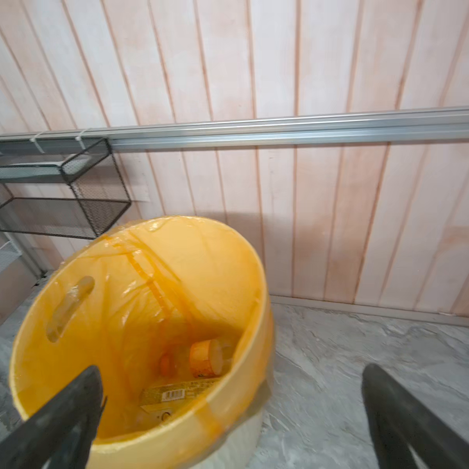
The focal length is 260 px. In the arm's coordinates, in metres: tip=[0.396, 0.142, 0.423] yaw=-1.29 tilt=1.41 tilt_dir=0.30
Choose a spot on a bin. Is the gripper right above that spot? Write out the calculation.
Bin: at (175, 271)
Where the gripper would land: below the picture
Gap right in the picture ≈ -0.118 m
Gap up in the picture ≈ 0.266 m
Picture right, in the arm's axes = (cos(yaw), sin(yaw)) = (cos(-1.29), sin(-1.29)) = (0.277, -0.961)
Picture up, in the arm's axes = (-sin(yaw), cos(yaw)) = (0.961, 0.277)
Move = gap right × picture right + gap up × picture up = -0.118 × (0.277, -0.961) + 0.266 × (0.961, 0.277) = (0.223, 0.187) m
Target = tip + move = (0.396, 0.142) + (0.223, 0.187) = (0.619, 0.329) m
Length of the move = √(0.223² + 0.187²) = 0.291 m
Lined up (within 0.02 m)? 0.291 ≥ 0.02, so no
